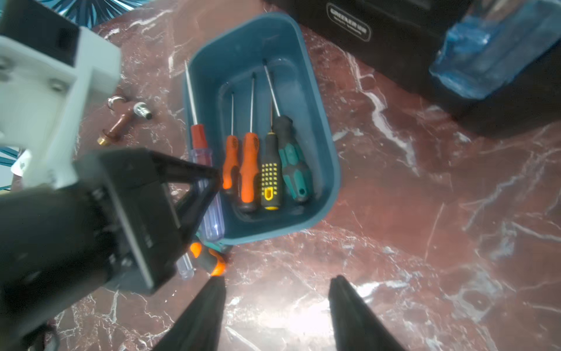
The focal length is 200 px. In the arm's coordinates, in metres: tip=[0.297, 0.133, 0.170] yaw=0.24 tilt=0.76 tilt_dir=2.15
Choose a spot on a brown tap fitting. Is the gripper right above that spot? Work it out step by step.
Brown tap fitting: at (125, 108)
Going straight down, the gripper lands at: (315, 249)
Offset right in the picture ≈ -0.338 m
Offset up in the picture ≈ 0.220 m
Picture right, in the arm's axes = (cos(yaw), sin(yaw)) = (cos(0.24), sin(0.24)) = (0.971, 0.238)
Picture up, in the arm's axes = (-sin(yaw), cos(yaw)) = (-0.238, 0.971)
Move = offset right × picture right + offset up × picture up = -0.338 × (0.971, 0.238) + 0.220 × (-0.238, 0.971) = (-0.381, 0.133) m
New position = tip + move = (0.297, 0.133) + (-0.381, 0.133) = (-0.084, 0.266) m
Distance to move = √((-0.381)² + 0.133²) = 0.404 m
Lined up (within 0.02 m)? 0.404 ≥ 0.02, so no
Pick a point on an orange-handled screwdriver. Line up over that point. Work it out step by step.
Orange-handled screwdriver: at (230, 171)
Going straight down, the gripper lands at: (315, 249)
Offset right in the picture ≈ -0.107 m
Offset up in the picture ≈ 0.092 m
Picture right, in the arm's axes = (cos(yaw), sin(yaw)) = (cos(0.24), sin(0.24)) = (0.971, 0.238)
Picture up, in the arm's axes = (-sin(yaw), cos(yaw)) = (-0.238, 0.971)
Move = offset right × picture right + offset up × picture up = -0.107 × (0.971, 0.238) + 0.092 × (-0.238, 0.971) = (-0.126, 0.064) m
New position = tip + move = (0.297, 0.133) + (-0.126, 0.064) = (0.171, 0.197) m
Distance to move = √((-0.126)² + 0.064²) = 0.141 m
Already lined up (within 0.02 m)? 0.141 ≥ 0.02, so no
